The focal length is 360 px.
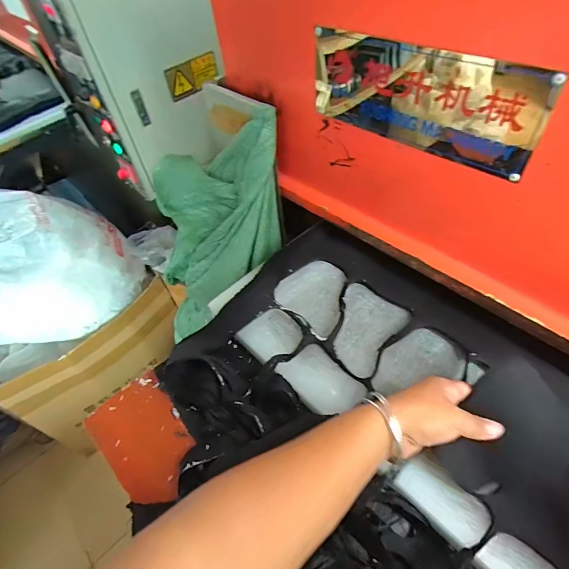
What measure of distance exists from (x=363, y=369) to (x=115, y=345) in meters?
0.970

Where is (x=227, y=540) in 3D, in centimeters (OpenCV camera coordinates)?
(-3.8, 17.2, 24.1)

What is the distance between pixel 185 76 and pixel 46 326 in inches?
34.59

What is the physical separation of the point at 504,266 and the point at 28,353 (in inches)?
50.71

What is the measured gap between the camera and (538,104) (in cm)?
31.5

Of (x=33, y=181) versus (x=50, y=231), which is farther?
(x=33, y=181)

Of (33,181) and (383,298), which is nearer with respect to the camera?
(383,298)

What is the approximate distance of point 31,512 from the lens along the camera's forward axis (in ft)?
4.124

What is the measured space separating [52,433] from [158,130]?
3.568ft

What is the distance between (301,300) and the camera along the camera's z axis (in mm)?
554

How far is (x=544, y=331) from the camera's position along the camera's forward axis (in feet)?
1.369

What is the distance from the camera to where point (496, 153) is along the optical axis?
0.362m

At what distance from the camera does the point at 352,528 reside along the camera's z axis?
1.220 feet

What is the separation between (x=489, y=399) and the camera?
0.368 m

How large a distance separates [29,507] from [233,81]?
5.076ft

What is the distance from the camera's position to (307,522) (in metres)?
0.280

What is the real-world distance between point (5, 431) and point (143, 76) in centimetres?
131.3

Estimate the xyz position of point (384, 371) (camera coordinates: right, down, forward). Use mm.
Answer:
(129, 113, 465)

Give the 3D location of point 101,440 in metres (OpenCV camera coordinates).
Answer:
(-0.238, 0.203, 0.467)

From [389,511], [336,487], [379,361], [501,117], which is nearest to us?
[336,487]

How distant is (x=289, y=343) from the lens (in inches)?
20.39

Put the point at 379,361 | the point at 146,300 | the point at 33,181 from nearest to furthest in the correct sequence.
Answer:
1. the point at 379,361
2. the point at 146,300
3. the point at 33,181

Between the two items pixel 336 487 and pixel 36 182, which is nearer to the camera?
pixel 336 487
